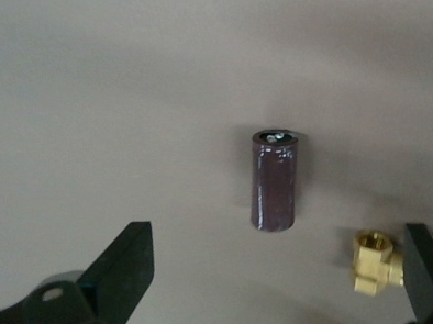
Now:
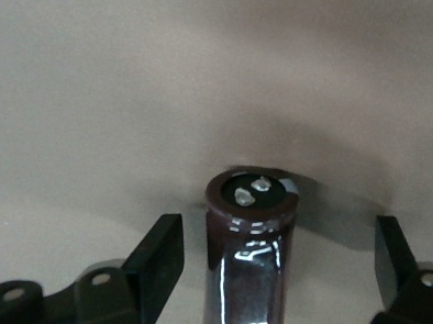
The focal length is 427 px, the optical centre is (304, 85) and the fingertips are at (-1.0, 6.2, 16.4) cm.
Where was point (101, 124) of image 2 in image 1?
[193, 110]
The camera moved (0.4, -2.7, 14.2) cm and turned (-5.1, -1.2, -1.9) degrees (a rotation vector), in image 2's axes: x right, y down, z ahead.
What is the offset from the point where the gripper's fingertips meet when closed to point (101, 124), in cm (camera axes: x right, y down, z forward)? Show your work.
In image 1: (193, 110)
Lens distortion: small
With the camera's turn undone = (193, 110) rotated by (5.1, 1.2, 1.9) degrees = (202, 68)
Disparity in x = 202 - 101 = 101 px
Pixels from centre = 202 - 304 = -102 px
Depth = (focal length × move right - pixels from centre × move ahead) / disparity = (427 × 0.4 - (-102) × 14.2) / 101 = (170.8 - (-1448.4)) / 101 = 1619.2 / 101 = 16.0 cm
Right of the camera = (x - centre x) × depth / focal length = (101 - 304) × 16.0 / 427 = -7.6 cm
Down from the camera = (y - centre y) × depth / focal length = (124 - 85) × 16.0 / 427 = 1.5 cm
Offset = (right, down, depth) - fingertips = (-7.6, 1.5, 16.0) - (-1.0, 6.2, 16.4) = (-6.6, -4.7, -0.4) cm
Would closing now pinch that exact spot? no
